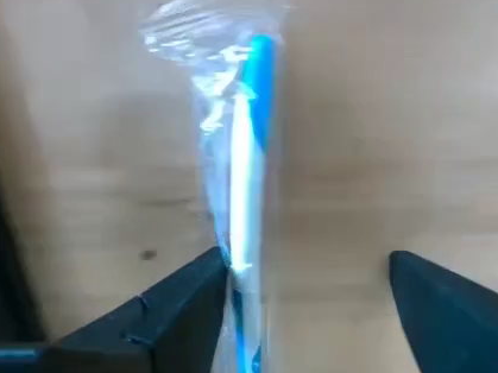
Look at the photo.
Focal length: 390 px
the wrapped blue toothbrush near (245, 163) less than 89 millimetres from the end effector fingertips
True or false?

True

